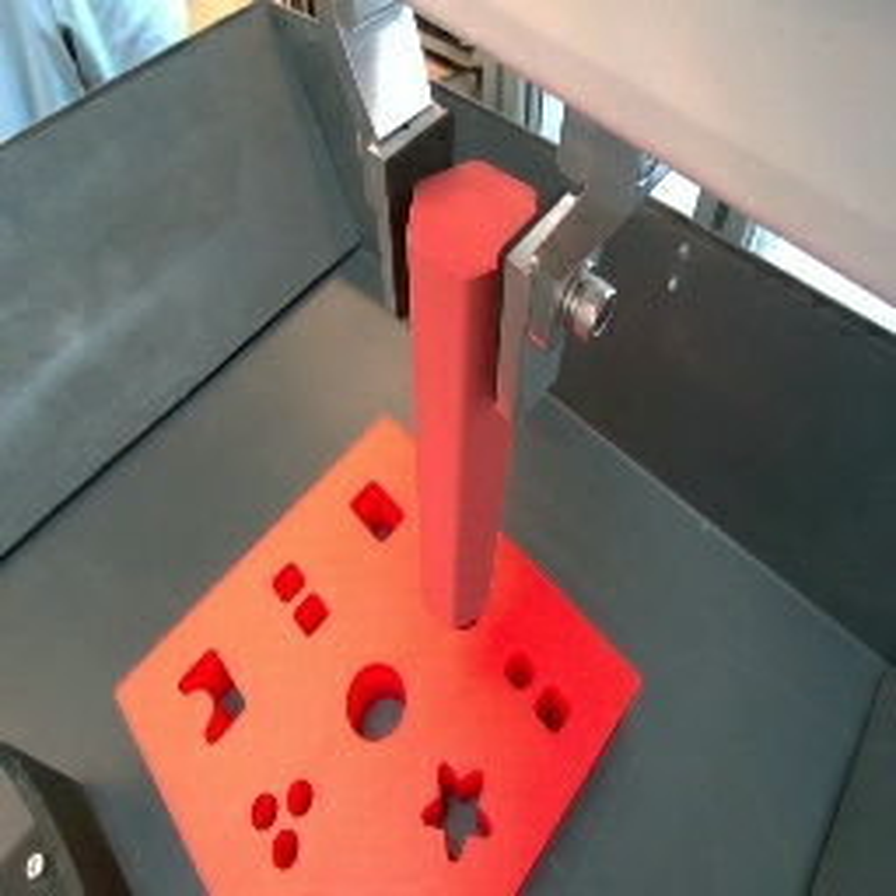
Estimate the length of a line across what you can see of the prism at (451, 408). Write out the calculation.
Actual size ≈ 14.3 cm
Endpoints: (430, 604), (478, 162)
Size in pixels = √((478 - 430)² + (604 - 162)²) = 445 px
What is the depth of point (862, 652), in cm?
37.2
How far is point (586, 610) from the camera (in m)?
0.396
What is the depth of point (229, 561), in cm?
42.8
